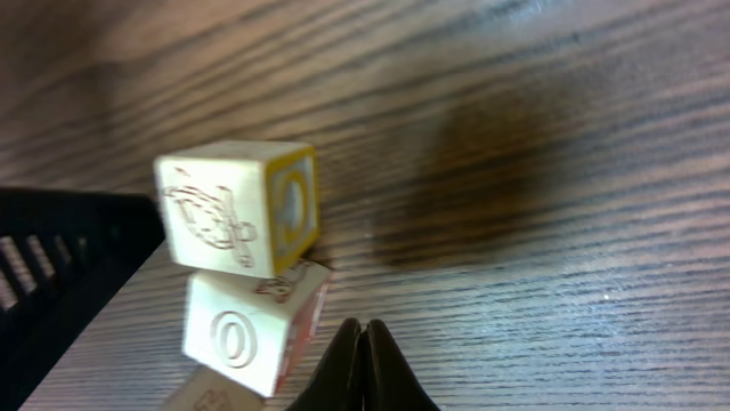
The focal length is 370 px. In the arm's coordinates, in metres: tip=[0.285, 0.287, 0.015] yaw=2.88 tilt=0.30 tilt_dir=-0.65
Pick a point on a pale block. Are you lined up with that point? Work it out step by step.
Pale block: pixel (209, 393)
Going straight down, the gripper lands at: (383, 291)
Gap right in the image ≈ -0.064 m
Gap up in the image ≈ -0.048 m
Image right, in the arm's axes = (cos(yaw), sin(yaw)) = (cos(2.88), sin(2.88)) = (-0.966, 0.259)
Image up, in the arm's axes = (-sin(yaw), cos(yaw)) = (-0.259, -0.966)
Move = gap right · image right + gap up · image up = -0.064 · (-0.966, 0.259) + (-0.048) · (-0.259, -0.966) = (0.074, 0.030) m
New position = tip + move = (0.285, 0.287) + (0.074, 0.030) = (0.359, 0.317) m
Length of the move = √(0.074² + 0.030²) = 0.080 m
Lined up (within 0.02 m)? 0.080 ≥ 0.02, so no
